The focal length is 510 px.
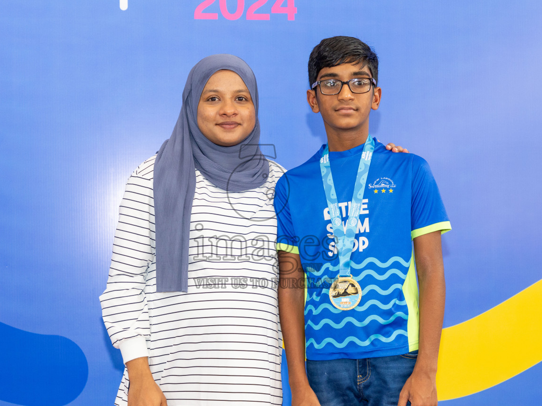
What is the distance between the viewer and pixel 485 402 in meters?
2.53

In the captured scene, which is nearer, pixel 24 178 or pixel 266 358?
pixel 266 358

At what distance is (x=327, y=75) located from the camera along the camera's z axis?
1.67 metres

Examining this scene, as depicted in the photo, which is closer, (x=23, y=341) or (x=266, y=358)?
(x=266, y=358)

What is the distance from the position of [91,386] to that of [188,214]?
1.37m

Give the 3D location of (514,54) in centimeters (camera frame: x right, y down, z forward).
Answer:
(125, -76, 265)

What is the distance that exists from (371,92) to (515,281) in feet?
4.87

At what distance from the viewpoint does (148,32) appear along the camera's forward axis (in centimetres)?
248

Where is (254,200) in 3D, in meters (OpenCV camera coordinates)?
(-0.05, -0.01, 1.55)

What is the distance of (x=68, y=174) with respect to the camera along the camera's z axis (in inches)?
95.8

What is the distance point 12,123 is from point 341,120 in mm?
1649

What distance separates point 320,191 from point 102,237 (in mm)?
1316

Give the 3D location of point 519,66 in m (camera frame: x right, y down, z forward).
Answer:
(1.28, -0.70, 2.65)

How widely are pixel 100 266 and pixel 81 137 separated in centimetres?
63

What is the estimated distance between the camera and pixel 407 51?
2597 millimetres

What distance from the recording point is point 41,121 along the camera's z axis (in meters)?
2.42

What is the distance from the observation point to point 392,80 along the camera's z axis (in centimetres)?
258

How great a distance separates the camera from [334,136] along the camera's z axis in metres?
1.69

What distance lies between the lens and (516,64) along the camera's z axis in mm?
2646

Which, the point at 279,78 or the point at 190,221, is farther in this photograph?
the point at 279,78

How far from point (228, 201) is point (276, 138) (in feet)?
3.52
